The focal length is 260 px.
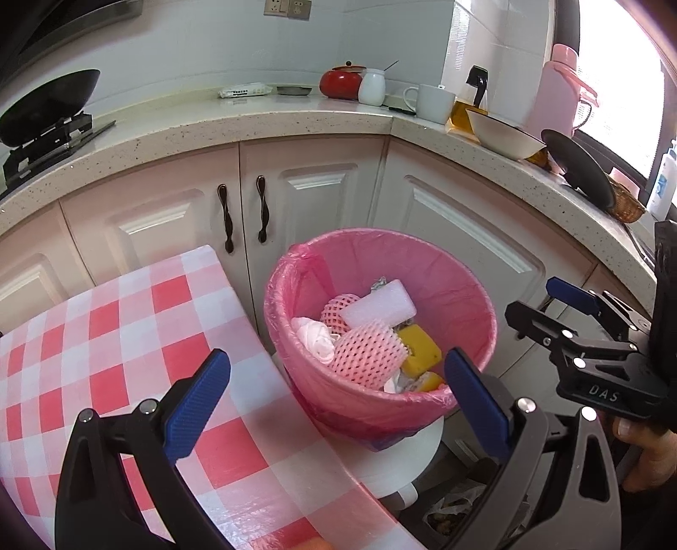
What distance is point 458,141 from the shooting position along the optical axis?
1.074ft

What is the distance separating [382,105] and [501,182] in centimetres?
49.6

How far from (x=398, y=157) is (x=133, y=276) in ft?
1.696

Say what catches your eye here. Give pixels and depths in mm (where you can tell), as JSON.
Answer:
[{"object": "checked table", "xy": [105, 338]}, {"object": "pink flask", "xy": [554, 93]}, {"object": "yellow sponge", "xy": [416, 349], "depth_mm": 324}, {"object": "pink bag", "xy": [456, 296], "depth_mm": 309}, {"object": "red pot", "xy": [342, 82], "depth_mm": 607}, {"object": "white foam block", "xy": [379, 302], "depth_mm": 316}]

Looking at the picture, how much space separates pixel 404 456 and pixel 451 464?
1.805 ft

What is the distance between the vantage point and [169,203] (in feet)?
1.036

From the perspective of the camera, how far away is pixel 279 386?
23.8cm

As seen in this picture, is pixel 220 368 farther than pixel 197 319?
No

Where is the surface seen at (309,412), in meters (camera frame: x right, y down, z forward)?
(-0.027, 0.128, 0.225)

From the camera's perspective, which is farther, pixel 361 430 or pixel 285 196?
pixel 285 196

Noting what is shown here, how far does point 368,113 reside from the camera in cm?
38.0

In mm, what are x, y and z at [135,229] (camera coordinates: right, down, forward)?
(-303, -74, 300)

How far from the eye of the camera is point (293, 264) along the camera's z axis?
0.266 m

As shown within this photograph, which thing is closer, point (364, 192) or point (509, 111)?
point (364, 192)

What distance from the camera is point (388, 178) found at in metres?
0.511

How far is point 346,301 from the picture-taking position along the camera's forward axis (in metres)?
0.378

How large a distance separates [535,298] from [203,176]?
538 mm

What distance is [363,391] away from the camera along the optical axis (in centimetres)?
17.3
